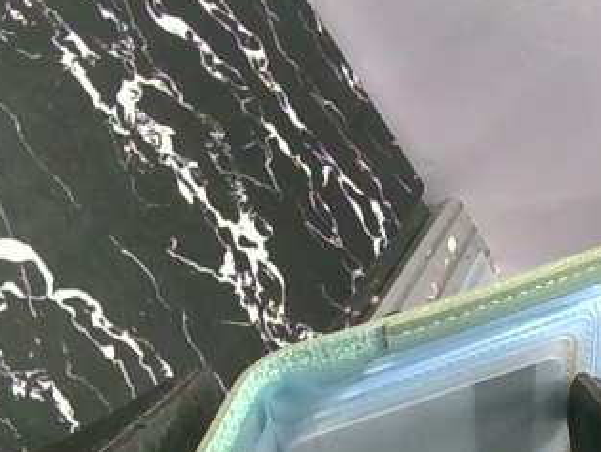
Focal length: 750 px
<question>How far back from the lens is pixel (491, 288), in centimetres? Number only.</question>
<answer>13.3</answer>
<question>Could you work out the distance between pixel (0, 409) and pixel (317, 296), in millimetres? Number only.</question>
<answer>249</answer>
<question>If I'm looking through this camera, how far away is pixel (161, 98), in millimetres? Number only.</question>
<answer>512</answer>
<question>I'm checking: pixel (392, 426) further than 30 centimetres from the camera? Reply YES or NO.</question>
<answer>NO</answer>
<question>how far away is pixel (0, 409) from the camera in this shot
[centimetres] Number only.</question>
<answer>36.1</answer>
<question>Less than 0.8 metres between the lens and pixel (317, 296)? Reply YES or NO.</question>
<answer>YES</answer>
